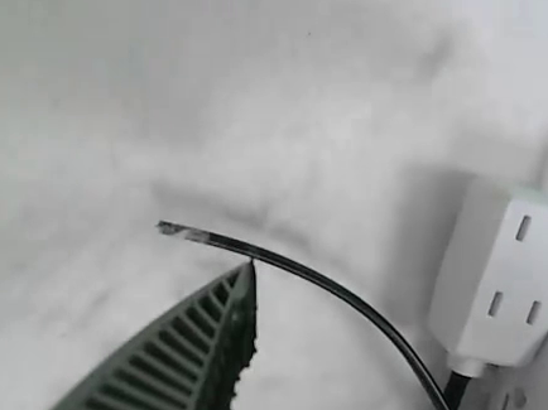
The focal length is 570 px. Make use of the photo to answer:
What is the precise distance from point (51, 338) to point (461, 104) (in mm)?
131

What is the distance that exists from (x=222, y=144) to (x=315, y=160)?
0.085 ft

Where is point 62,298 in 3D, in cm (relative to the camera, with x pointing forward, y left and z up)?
(15.6, 5.7, -2.5)

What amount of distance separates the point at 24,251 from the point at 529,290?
13.5 centimetres

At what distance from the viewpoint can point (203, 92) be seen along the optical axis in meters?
0.151

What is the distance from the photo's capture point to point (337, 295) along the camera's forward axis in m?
0.163

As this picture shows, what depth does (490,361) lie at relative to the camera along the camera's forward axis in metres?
0.160

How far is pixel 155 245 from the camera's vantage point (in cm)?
15.7

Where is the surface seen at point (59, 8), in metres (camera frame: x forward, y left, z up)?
(0.143, 0.054, 0.049)

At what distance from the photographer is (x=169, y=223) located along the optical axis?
0.511ft

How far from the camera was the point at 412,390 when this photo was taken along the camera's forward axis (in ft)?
0.573

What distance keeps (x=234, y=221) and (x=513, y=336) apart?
8.3cm

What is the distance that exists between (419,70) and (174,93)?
6.8cm

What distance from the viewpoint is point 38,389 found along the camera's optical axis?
0.159 metres

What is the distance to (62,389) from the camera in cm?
16.1

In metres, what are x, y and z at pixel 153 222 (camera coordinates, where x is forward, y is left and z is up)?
(0.156, 0.033, -0.005)

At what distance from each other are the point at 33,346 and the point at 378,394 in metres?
0.099

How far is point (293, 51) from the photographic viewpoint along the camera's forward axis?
0.153 metres
